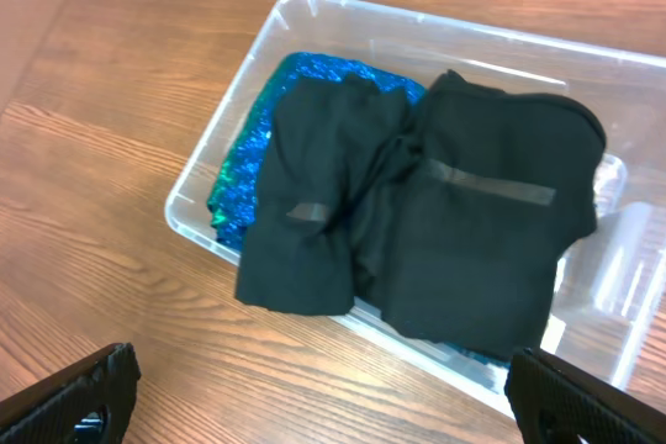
find the forward offset of the black garment near (332, 153) from the fingertips along the tool axis
Answer: Something like 0.23m.
In the camera on the hand, the container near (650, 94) is how much up or down from the gripper center line?
Answer: Offset is 0.03m up.
Would you say the container is left or right of the gripper?
Answer: Hmm, right.
Along the gripper's axis, how far is the container ahead of the jaws?
Answer: 0.25m in the pointing direction.
Is the gripper pointing at the black garment near (332, 153) tightly enough, meaning within 0.027m? Write 1 for yes and 0 for no.
Answer: 1
